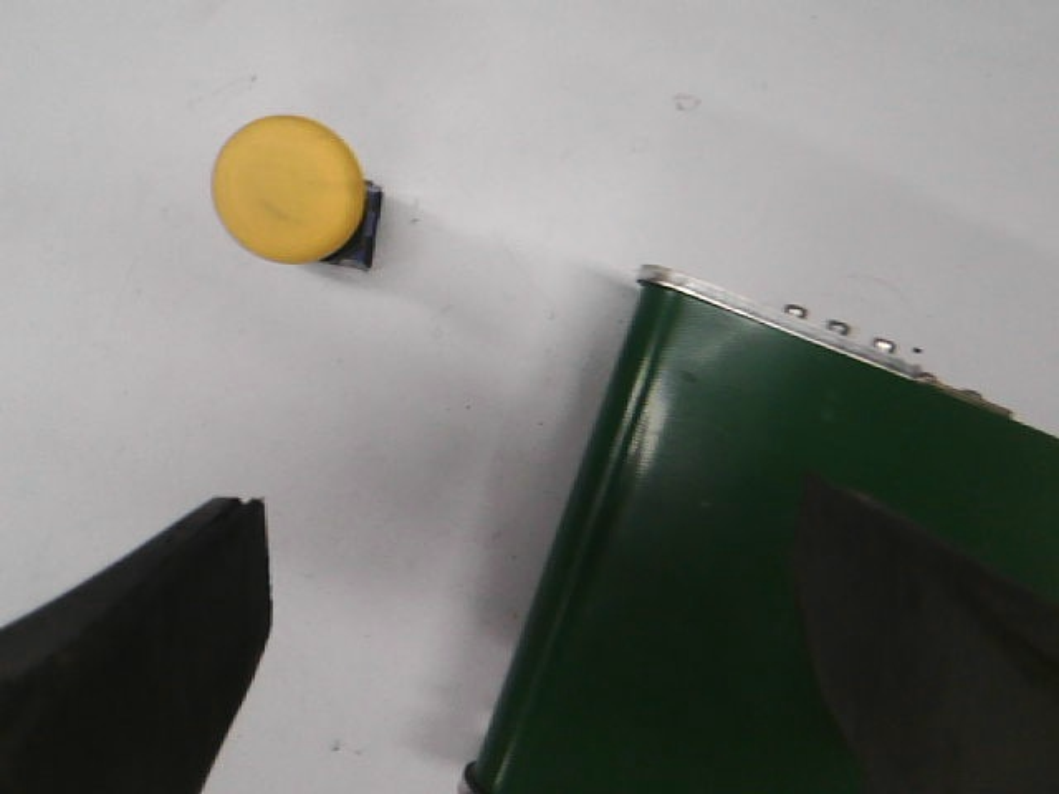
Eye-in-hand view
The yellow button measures 4 centimetres across.
